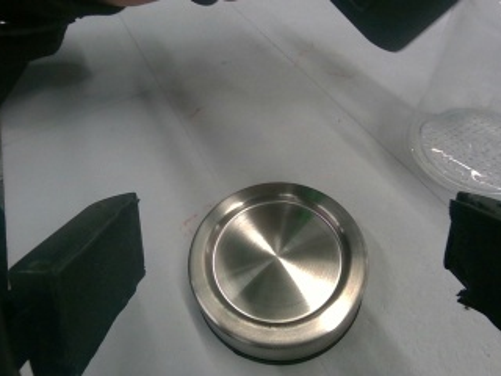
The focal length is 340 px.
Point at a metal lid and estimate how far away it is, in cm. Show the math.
Pixel: (277, 254)
Edge pixels: (190, 272), (365, 272)
Apparent size = 365 - 190 = 175 px
Actual size ~ 6.9 cm
Distance from the camera = focal length * actual size / apparent size = 340 * 6.9 / 175 = 13.4 cm
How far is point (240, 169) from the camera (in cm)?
18.9
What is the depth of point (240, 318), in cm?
12.4
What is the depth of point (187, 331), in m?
0.140
